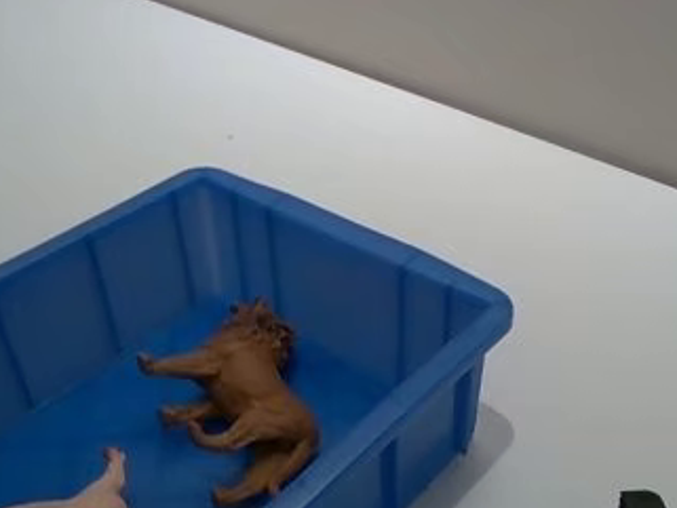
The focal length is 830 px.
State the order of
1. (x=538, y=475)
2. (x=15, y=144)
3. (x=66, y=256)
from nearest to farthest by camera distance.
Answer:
(x=538, y=475) < (x=66, y=256) < (x=15, y=144)

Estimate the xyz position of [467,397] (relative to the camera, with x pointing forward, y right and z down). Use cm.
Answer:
(31.8, 5.0, 5.6)

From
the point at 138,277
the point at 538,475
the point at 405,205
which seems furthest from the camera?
the point at 405,205

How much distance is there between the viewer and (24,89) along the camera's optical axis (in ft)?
2.163

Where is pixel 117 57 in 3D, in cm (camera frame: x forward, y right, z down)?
(70.0, -17.6, -15.7)

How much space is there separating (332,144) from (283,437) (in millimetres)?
281

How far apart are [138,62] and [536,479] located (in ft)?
1.645

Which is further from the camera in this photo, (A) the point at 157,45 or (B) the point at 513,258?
(A) the point at 157,45

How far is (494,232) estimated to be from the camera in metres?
0.478

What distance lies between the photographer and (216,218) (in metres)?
0.407

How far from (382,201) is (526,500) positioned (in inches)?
9.23

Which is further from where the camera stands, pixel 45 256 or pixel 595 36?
pixel 595 36

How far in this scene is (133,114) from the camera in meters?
0.618

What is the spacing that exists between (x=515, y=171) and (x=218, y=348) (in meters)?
0.259

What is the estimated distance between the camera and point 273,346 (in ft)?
1.191

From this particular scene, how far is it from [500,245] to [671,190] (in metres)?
0.131

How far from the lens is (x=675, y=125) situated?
0.508 meters

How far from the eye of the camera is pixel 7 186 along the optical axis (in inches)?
21.32

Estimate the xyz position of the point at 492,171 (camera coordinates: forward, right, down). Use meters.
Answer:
(0.534, 0.100, -0.053)

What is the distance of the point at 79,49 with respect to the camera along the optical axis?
71.8 cm

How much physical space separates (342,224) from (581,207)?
19.9 cm

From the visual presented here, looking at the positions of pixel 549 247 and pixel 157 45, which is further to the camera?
pixel 157 45

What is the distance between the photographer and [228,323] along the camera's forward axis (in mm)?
370
